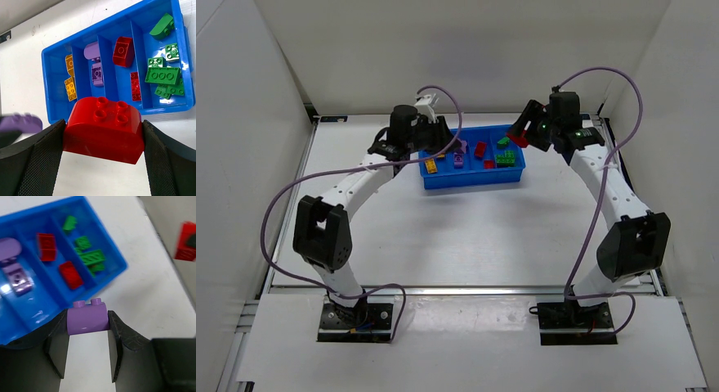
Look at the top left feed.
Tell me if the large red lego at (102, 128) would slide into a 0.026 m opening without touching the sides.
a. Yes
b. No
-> b
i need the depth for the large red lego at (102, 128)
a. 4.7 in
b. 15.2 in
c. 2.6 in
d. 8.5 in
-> a
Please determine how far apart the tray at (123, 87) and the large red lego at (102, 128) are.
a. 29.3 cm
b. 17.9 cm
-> a
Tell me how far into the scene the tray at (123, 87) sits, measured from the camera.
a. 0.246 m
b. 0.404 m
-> b
